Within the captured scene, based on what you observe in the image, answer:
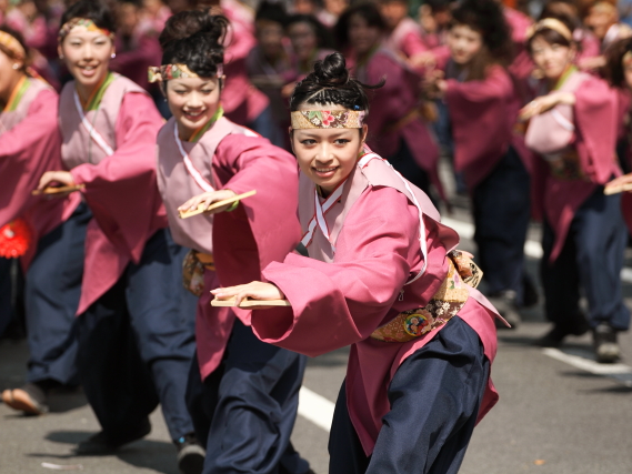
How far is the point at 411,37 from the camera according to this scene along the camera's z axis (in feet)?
77.7

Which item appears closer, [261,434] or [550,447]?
[261,434]

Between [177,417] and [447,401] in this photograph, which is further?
[177,417]

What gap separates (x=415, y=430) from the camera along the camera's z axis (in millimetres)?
5817

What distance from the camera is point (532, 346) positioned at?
13.1m

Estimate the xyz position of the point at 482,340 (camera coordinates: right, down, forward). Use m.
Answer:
(0.46, 0.28, 6.31)

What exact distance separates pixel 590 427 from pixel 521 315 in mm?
4989

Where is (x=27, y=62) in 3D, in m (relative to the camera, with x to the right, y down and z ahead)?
(-1.43, -0.87, 11.45)

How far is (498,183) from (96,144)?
569 cm

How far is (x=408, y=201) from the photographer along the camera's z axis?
5.90 meters

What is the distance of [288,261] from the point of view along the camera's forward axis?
219 inches

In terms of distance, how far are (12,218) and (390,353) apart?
478 centimetres

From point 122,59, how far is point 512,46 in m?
7.18

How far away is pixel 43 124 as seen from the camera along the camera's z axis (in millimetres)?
10326

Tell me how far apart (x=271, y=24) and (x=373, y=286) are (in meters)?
15.7

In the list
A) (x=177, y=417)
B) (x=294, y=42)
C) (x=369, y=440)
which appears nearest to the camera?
(x=369, y=440)

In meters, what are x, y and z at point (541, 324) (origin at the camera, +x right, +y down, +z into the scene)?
(1.40, 0.55, 14.39)

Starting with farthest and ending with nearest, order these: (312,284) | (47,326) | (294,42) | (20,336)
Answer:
(294,42) → (20,336) → (47,326) → (312,284)

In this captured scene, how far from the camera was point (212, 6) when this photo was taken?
18014 mm

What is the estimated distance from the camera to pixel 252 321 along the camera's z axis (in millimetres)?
5437

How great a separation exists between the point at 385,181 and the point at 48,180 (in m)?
2.90

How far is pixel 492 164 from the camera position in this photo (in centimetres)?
1479
